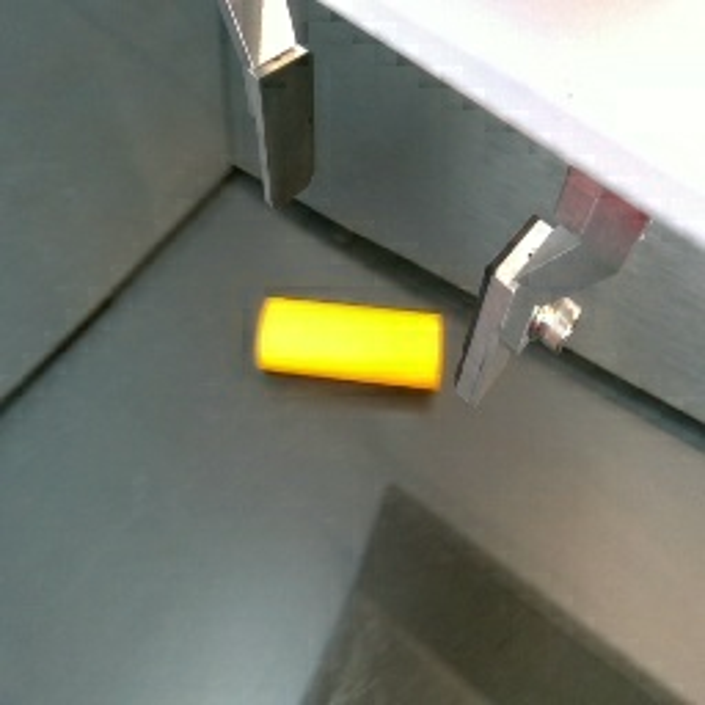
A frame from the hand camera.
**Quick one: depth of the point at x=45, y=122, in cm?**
25.5

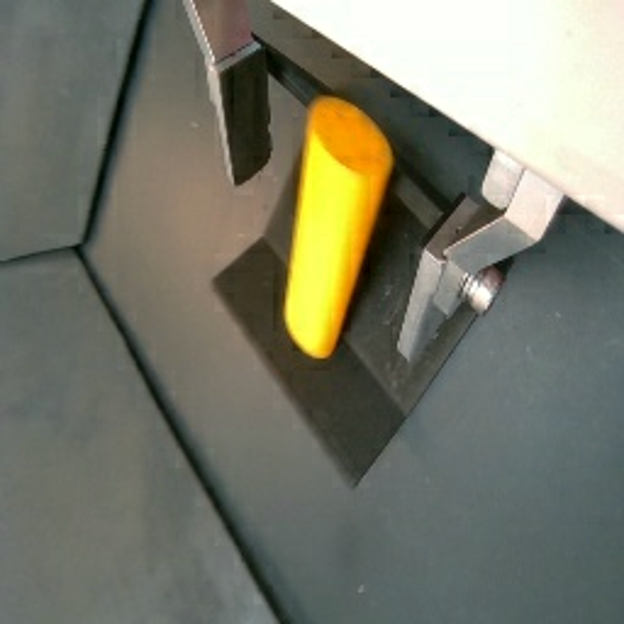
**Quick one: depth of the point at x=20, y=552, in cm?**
27.5

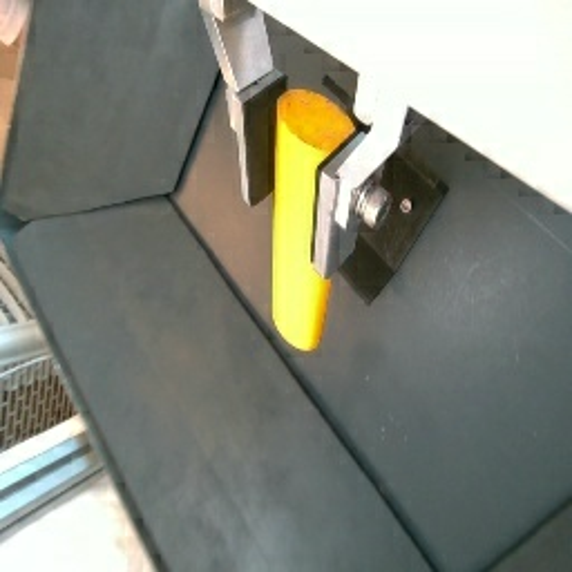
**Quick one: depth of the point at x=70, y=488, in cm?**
41.6

